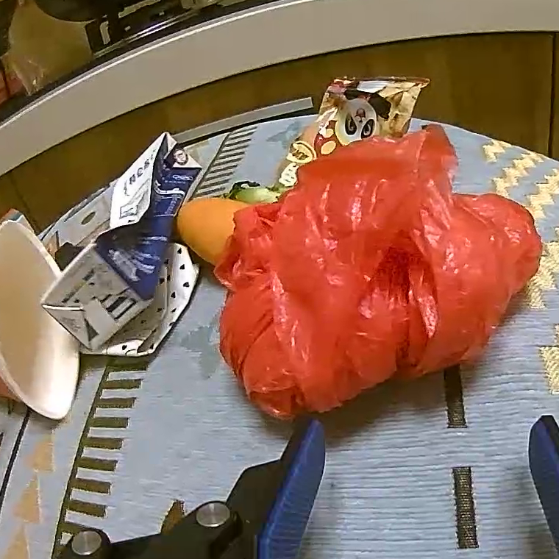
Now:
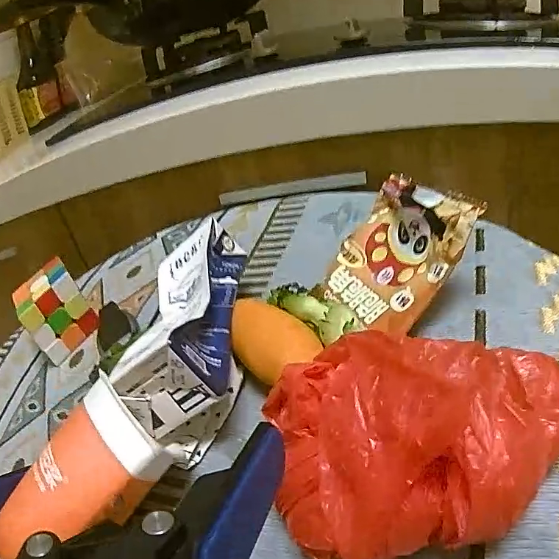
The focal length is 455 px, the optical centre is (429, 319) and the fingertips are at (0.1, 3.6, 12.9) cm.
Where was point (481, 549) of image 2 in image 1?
[457, 382]
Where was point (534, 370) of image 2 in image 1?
[489, 208]
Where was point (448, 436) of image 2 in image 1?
[404, 218]
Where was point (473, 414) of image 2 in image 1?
[428, 199]
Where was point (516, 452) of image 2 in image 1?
[480, 246]
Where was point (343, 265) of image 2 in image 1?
[293, 162]
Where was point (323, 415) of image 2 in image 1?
[275, 240]
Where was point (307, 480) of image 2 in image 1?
[261, 316]
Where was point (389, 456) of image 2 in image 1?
[345, 251]
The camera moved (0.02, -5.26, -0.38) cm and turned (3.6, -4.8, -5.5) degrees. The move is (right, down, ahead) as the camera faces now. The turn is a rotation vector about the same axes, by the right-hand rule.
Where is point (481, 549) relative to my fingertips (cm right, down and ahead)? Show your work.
Same point in image 1: (457, 382)
Lens distortion: too large to triangulate
Depth by eye ≈ 15.9 cm
Right of the camera ≈ 2.0 cm
Down from the camera ≈ 8.9 cm
From the fingertips = (right, down, depth) - fingertips = (2.0, 8.9, 15.9) - (0.1, 3.6, 12.9) = (1.9, 5.3, 3.0) cm
Between the fingers? no
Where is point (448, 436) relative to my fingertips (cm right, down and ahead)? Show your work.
Same point in image 1: (404, 218)
Lens distortion: small
Without the rotation = (404, 218) rotated by (-3.6, 4.8, 5.5) degrees = (450, 248)
Disparity in y = 248 - 436 = -188 px
Pixels from centre = 248 - 319 = -71 px
Depth = (focal length × move down - pixels from centre × move ahead) / disparity = (455 × (-5.26) - (-71) × (-0.38)) / (-188) = (-2393.3 - 26.98) / (-188) = -2420.28 / (-188) = 12.9 cm
Right of the camera = (x - centre x) × depth / focal length = (448 - 429) × 12.9 / 455 = 0.5 cm
Down from the camera = (y - centre y) × depth / focal length = (436 - 319) × 12.9 / 455 = 3.3 cm
From the fingertips = (right, down, depth) - fingertips = (0.5, 3.3, 12.9) - (0.1, 3.6, 12.9) = (0.4, -0.3, 0.0) cm
Between the fingers? yes
